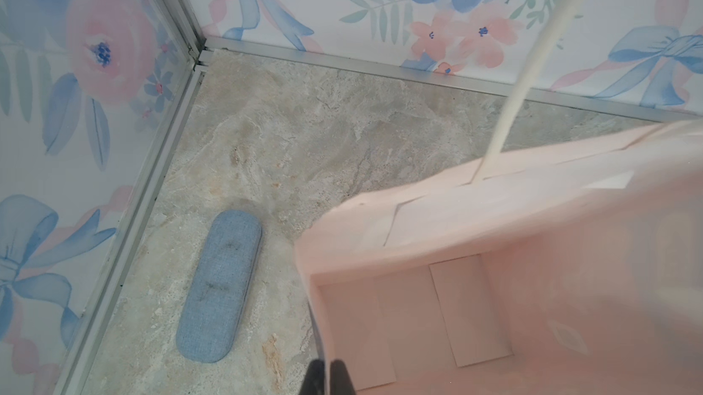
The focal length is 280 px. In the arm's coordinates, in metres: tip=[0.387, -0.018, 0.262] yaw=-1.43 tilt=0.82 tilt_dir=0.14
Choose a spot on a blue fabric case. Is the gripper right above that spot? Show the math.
Blue fabric case: at (216, 297)
Going straight down, the gripper lands at: (327, 339)
Gap right in the picture ≈ -0.121 m
Gap up in the picture ≈ 0.042 m
Picture right, in the arm's axes = (cos(yaw), sin(yaw)) = (cos(-1.43), sin(-1.43)) = (0.140, -0.990)
Picture up, in the arm's axes = (-sin(yaw), cos(yaw)) = (0.990, 0.140)
Move = gap right × picture right + gap up × picture up = -0.121 × (0.140, -0.990) + 0.042 × (0.990, 0.140) = (0.025, 0.126) m
New position = tip + move = (0.387, -0.018) + (0.025, 0.126) = (0.412, 0.108) m
Distance to move = √(0.025² + 0.126²) = 0.128 m
Lined up (within 0.02 m)? 0.128 ≥ 0.02, so no
